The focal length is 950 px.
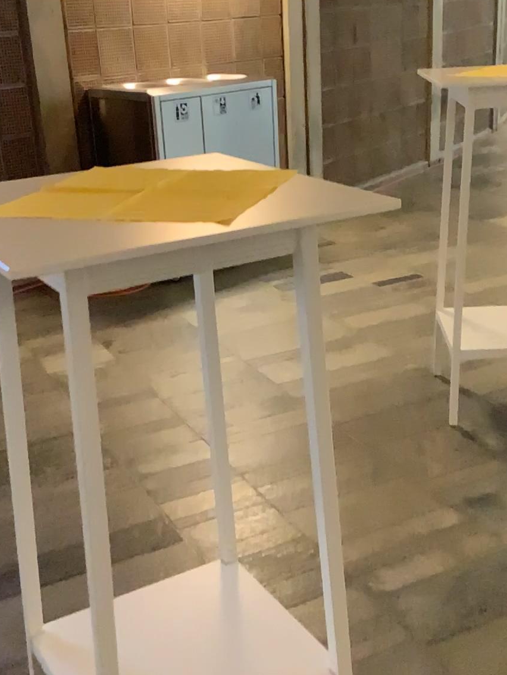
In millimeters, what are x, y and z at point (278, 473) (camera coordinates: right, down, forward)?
(82, 448, 3124)

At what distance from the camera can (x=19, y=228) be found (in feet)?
4.38

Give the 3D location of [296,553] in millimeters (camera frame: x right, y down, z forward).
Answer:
(121, 613, 2686)

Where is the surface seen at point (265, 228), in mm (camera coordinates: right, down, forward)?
(16, -156, 1355)

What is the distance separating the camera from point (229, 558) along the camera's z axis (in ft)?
6.81

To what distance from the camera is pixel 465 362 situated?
3473mm

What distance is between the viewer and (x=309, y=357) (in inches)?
61.4

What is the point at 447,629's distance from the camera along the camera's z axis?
2.31 m

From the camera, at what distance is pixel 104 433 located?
137 inches

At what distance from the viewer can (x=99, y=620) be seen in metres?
1.44

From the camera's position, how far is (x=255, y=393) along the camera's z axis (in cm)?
377

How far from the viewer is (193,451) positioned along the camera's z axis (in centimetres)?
326

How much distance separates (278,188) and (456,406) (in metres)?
2.07
